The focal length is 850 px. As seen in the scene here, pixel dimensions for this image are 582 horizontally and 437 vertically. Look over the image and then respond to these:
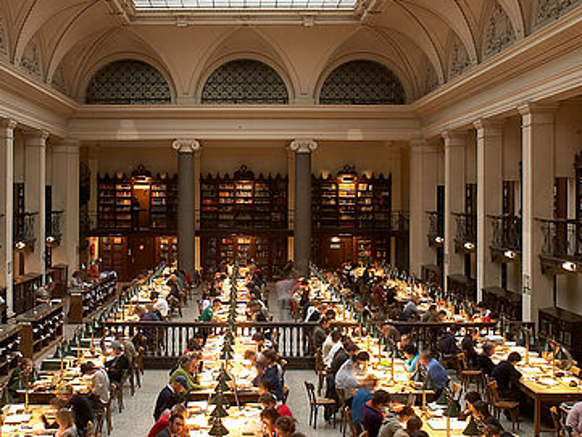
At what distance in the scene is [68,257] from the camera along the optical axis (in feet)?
84.6

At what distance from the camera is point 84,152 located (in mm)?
28857

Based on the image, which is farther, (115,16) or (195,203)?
(195,203)

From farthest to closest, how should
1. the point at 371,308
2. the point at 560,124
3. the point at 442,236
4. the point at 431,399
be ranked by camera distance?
the point at 442,236 > the point at 371,308 > the point at 560,124 > the point at 431,399

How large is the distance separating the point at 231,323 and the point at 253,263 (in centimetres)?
1304

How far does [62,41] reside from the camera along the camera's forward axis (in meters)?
21.9

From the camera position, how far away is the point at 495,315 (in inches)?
741

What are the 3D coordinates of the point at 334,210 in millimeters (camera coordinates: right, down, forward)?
(1468, -289, 29193)

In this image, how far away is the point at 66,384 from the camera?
10802 mm

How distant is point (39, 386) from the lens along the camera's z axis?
10.7 metres

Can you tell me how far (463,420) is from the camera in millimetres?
9354

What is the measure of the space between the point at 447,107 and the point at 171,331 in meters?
10.0

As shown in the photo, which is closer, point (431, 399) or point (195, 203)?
point (431, 399)

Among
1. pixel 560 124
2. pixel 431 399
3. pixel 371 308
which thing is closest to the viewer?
pixel 431 399

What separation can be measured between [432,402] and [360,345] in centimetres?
354

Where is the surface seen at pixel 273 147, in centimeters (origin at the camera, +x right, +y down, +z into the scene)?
(-64, -248, 2936)

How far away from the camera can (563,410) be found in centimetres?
1093

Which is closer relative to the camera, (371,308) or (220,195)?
(371,308)

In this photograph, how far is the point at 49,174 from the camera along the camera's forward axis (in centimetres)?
2594

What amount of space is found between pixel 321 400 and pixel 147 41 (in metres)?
15.2

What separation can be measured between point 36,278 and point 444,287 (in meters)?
11.0

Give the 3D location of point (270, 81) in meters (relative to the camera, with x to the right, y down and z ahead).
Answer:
(-0.67, -4.24, 26.02)

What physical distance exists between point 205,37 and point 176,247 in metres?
7.69
